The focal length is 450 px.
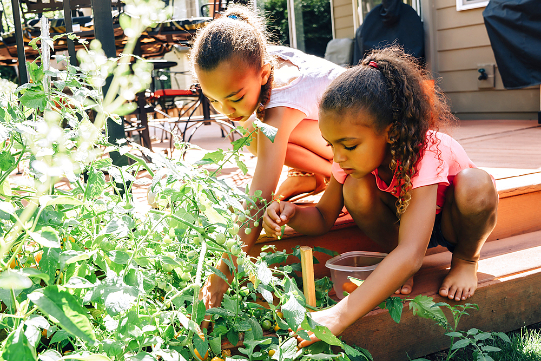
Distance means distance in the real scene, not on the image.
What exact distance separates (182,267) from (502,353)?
0.92 meters

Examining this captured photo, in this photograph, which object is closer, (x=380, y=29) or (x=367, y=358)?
(x=367, y=358)

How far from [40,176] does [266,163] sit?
32.9 inches

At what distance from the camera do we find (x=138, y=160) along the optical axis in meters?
0.84

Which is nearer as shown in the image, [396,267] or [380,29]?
[396,267]

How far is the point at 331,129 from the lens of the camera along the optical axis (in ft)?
3.97

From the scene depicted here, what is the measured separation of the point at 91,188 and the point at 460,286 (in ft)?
3.43

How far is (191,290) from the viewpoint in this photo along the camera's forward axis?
104 centimetres

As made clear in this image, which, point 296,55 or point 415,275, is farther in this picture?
point 296,55

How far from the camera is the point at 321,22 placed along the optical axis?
6.46m

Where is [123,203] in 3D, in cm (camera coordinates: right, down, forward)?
(-29, 4, 88)

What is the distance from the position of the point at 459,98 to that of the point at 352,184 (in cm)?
408

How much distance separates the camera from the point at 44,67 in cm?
87

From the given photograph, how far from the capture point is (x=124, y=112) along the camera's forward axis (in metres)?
0.88

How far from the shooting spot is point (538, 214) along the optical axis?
185 centimetres

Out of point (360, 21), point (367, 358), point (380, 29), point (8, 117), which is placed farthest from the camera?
point (360, 21)

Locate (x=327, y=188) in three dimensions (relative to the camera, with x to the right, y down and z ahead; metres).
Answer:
(0.20, 0.03, 1.54)

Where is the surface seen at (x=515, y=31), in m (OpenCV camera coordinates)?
(2.12, -1.29, 3.86)

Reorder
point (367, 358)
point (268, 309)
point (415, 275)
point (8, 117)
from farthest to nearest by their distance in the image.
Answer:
point (415, 275), point (268, 309), point (367, 358), point (8, 117)

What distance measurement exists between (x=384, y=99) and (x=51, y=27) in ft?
6.87

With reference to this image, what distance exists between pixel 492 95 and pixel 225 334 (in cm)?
436

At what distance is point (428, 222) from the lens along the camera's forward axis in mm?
1183

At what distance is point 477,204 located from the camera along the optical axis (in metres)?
1.27
